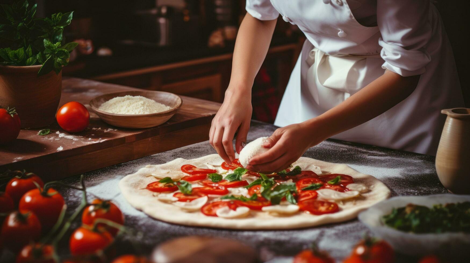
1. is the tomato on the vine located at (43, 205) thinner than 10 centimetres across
Yes.
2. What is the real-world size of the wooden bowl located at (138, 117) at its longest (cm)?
About 17.3 centimetres.
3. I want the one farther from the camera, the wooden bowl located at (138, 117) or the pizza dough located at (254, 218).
The wooden bowl.
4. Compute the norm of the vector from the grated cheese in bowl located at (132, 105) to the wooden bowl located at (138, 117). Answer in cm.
About 5.3 centimetres.
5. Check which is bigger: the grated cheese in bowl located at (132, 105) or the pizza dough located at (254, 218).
The pizza dough.
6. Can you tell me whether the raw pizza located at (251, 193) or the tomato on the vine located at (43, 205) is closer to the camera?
The tomato on the vine.
